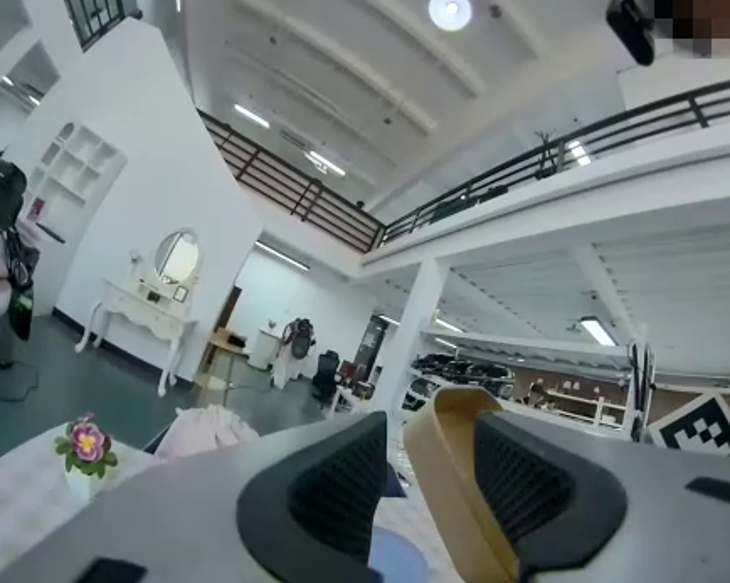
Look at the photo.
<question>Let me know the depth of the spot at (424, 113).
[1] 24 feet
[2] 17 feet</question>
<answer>[2] 17 feet</answer>
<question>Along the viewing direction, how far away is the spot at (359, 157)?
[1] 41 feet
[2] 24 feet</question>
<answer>[2] 24 feet</answer>
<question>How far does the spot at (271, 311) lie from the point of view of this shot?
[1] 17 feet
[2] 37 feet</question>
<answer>[1] 17 feet</answer>
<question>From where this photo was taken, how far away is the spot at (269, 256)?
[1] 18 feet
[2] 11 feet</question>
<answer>[1] 18 feet</answer>
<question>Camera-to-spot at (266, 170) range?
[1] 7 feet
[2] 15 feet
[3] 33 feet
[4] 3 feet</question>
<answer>[2] 15 feet</answer>
